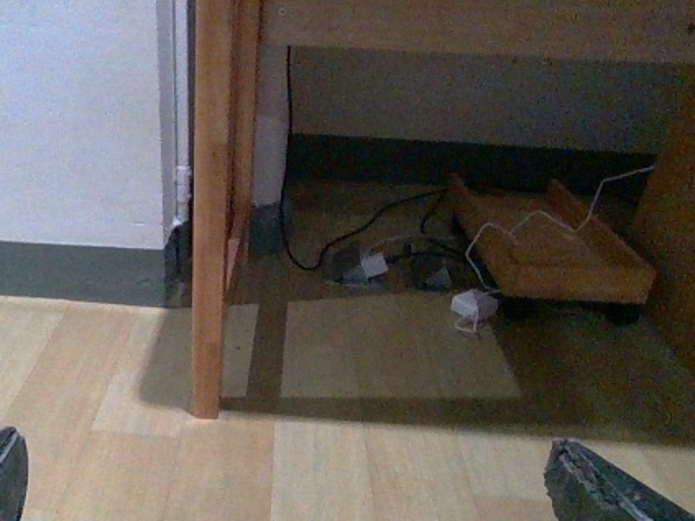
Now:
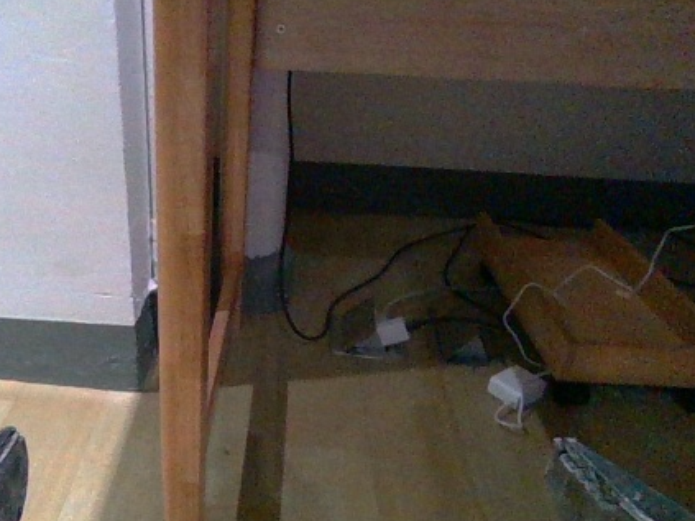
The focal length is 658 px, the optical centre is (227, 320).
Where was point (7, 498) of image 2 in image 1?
on the gripper
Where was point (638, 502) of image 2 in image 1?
on the gripper
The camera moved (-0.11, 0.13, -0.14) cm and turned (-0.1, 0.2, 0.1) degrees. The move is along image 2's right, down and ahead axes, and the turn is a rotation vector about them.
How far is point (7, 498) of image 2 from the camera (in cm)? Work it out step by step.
Match in image 1: it moves with the camera, so can't triangulate
Estimated depth ≈ 9.2 cm
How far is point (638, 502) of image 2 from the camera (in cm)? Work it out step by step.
Match in image 1: it moves with the camera, so can't triangulate
Estimated depth ≈ 8.3 cm
